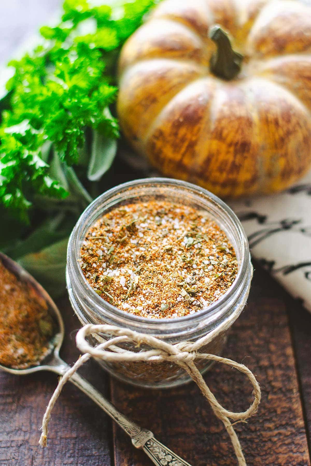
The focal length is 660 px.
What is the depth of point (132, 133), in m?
0.37
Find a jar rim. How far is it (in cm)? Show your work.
Position in the image: (164, 320)
Endpoints: (67, 253), (249, 257)
Apparent span = sqrt((249 - 67)**2 + (257 - 253)**2) = 182 px
Physical span ~ 8.0 cm
Distance = focal length * physical span / apparent span = 660 * 8.0 / 182 = 29.0 cm
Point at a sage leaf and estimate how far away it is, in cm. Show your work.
Position in the image: (48, 267)
Endpoints: (44, 247), (54, 298)
Apparent span = sqrt((54 - 44)**2 + (298 - 247)**2) = 52 px
Physical span ~ 2.7 cm
Distance = focal length * physical span / apparent span = 660 * 2.7 / 52 = 34.3 cm
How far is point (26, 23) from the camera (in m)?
0.49
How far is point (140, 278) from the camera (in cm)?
29.9
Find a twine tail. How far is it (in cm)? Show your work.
Position in the image: (56, 396)
Endpoints: (39, 443), (84, 354)
Apparent span = sqrt((84 - 39)**2 + (443 - 354)**2) = 100 px
Physical span ~ 4.2 cm
Distance = focal length * physical span / apparent span = 660 * 4.2 / 100 = 27.7 cm
